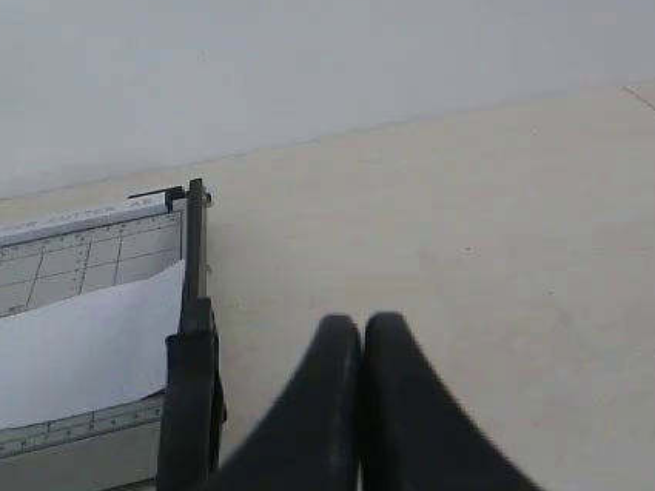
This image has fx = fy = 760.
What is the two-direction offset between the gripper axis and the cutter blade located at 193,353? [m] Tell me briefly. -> Shift 0.071 m to the left and 0.118 m down.
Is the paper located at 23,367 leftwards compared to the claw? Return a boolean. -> true
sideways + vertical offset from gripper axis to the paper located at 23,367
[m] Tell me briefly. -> Shift 0.174 m to the left and 0.165 m down.
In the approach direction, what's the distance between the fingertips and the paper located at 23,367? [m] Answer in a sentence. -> Projected onto the approach axis, the distance from the fingertips to the paper located at 23,367 comes to 0.242 m.
